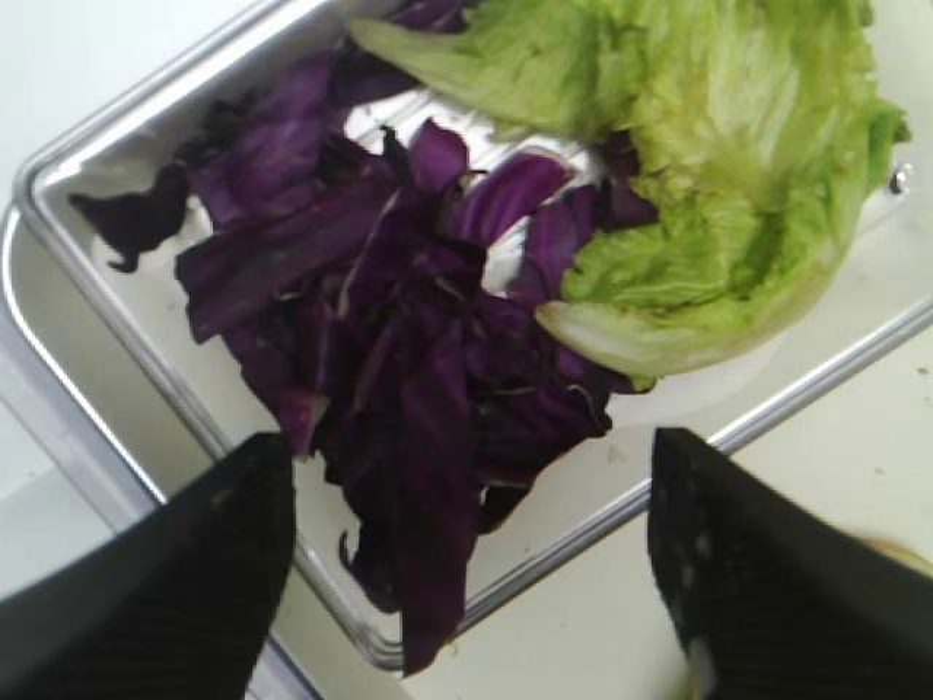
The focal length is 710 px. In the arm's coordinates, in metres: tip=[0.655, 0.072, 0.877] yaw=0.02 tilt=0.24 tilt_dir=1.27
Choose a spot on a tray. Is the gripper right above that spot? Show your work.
Tray: at (879, 302)
Spot straight below the gripper: (451, 393)
Error right in the picture ≈ 0.127 m
Error up in the picture ≈ 0.018 m
Picture right, in the arm's axes = (cos(yaw), sin(yaw)) = (cos(0.02), sin(0.02)) = (1.000, 0.020)
Picture up, in the arm's axes = (-sin(yaw), cos(yaw)) = (-0.020, 1.000)
Move = error right × picture right + error up × picture up = 0.127 × (1.000, 0.020) + 0.018 × (-0.020, 1.000) = (0.127, 0.021) m
Goal = tip + move = (0.655, 0.072) + (0.127, 0.021) = (0.782, 0.093) m
Distance to move = √(0.127² + 0.021²) = 0.129 m
Lined up (within 0.02 m)? 0.129 ≥ 0.02, so no
